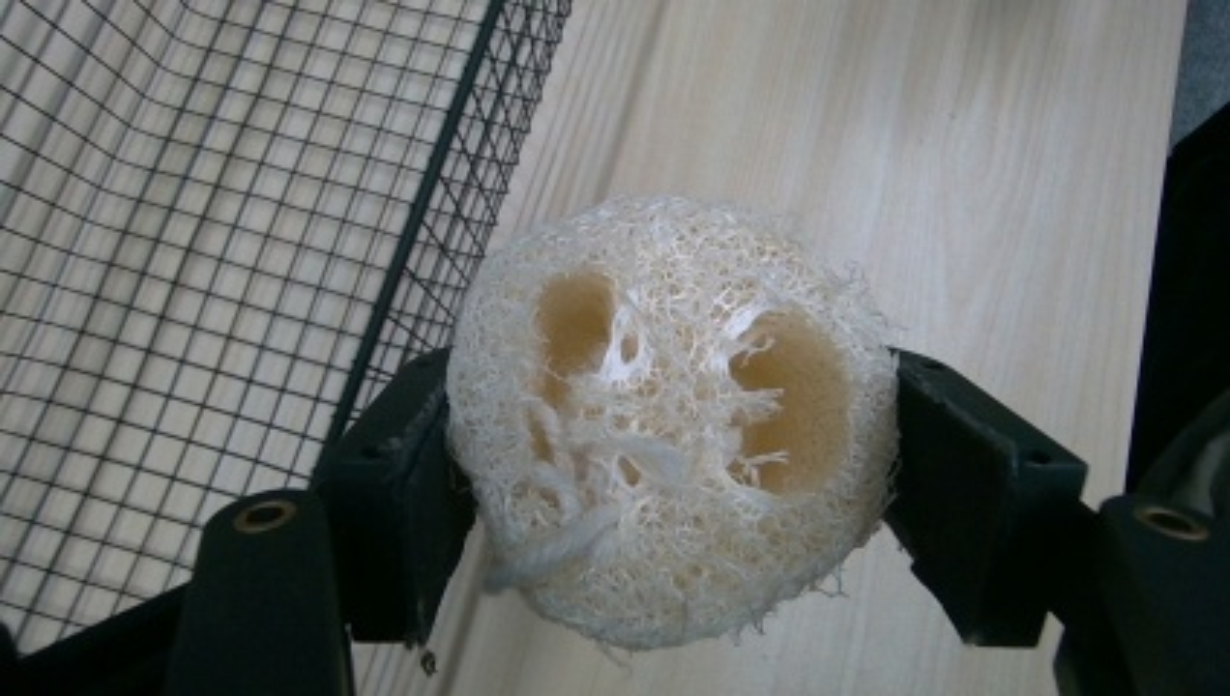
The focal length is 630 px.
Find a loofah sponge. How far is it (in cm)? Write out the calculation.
Location: (671, 369)
Edges: (472, 474), (890, 352)
Size in the image = sqrt((890 - 472)^2 + (474 - 352)^2) = 435 px
Physical size: about 5.8 cm
Distance = focal length * physical size / size in the image = 630 * 5.8 / 435 = 8.4 cm
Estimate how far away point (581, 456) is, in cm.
7.8
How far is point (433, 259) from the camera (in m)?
0.232
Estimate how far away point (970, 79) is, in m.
0.249
